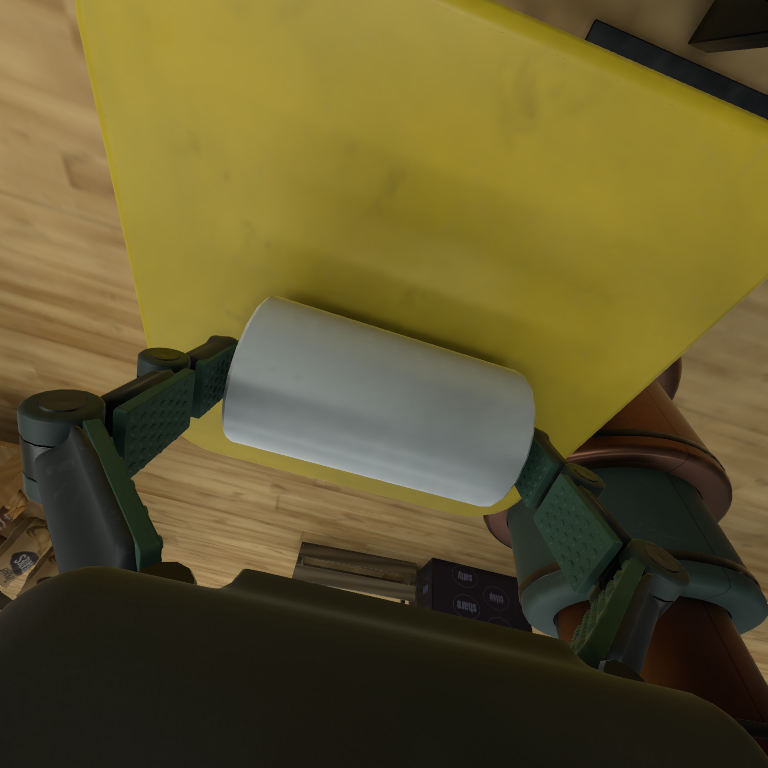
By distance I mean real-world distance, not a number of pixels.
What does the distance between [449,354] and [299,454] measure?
7.7 cm

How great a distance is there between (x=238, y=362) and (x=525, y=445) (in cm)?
11.4

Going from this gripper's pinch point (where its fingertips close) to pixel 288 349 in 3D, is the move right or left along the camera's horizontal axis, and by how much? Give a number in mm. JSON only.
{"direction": "left", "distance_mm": 34}

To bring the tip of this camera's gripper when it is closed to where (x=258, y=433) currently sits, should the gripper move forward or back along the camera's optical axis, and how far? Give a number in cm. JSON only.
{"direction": "back", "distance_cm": 3.5}

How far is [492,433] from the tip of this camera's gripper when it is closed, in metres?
0.056

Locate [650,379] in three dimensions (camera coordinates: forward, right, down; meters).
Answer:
(0.179, 0.138, -0.002)

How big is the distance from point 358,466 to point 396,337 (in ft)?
0.187

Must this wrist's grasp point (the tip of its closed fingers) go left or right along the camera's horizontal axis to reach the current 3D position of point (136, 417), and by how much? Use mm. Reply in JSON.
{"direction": "left", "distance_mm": 65}

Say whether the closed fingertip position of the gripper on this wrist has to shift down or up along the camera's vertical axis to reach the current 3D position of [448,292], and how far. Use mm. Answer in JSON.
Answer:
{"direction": "up", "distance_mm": 53}

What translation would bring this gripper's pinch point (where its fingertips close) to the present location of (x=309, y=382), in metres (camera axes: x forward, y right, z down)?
(-0.042, -0.026, -0.011)

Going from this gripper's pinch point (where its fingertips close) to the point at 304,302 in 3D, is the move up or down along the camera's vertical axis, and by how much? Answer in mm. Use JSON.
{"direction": "up", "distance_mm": 51}

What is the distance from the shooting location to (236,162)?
134 mm

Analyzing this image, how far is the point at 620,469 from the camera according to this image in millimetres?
500

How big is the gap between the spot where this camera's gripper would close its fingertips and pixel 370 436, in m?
0.039

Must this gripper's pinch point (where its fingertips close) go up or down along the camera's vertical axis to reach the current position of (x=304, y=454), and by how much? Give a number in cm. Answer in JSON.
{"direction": "down", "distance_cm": 1.8}

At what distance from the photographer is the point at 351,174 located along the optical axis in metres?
0.132

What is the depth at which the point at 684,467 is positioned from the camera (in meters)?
0.486

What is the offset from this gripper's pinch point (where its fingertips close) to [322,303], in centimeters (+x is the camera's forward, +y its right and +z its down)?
(0.0, -2.9, -5.0)

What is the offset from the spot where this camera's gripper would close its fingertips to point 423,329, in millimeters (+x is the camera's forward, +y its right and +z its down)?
(4, 21, -38)

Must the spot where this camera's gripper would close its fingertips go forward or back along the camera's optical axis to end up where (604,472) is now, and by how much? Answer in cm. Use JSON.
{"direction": "forward", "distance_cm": 33.2}
